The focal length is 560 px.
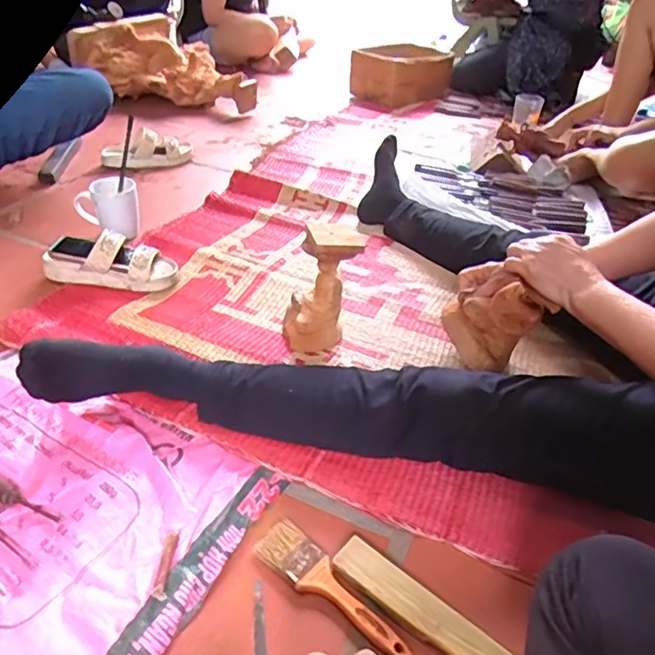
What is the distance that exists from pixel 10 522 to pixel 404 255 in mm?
783

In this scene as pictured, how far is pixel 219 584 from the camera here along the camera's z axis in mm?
554

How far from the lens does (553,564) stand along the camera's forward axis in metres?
0.456

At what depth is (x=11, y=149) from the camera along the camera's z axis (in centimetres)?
116.2

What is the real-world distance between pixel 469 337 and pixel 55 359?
537 millimetres

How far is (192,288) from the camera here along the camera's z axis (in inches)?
38.69

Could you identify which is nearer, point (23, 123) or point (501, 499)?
point (501, 499)

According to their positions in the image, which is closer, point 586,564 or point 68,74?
point 586,564

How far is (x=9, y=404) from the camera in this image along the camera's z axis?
2.355 feet

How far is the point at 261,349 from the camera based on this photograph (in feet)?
2.723

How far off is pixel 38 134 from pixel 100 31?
759 mm

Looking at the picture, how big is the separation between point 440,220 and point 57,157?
0.953m

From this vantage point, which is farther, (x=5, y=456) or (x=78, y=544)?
(x=5, y=456)

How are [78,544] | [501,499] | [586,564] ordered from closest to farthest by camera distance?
1. [586,564]
2. [78,544]
3. [501,499]

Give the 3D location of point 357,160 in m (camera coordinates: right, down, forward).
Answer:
(0.077, -0.427, 1.445)

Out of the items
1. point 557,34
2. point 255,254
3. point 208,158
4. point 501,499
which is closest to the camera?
point 501,499

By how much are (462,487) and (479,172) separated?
3.223ft

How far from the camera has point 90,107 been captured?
3.947 ft

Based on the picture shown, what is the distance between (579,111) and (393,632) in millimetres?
1609

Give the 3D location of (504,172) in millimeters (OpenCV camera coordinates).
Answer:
(446, -391, 1415)

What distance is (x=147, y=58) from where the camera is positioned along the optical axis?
1764 millimetres

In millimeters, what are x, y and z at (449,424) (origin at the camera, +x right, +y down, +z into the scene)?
(136, 109, 630)

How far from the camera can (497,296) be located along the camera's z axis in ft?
2.621
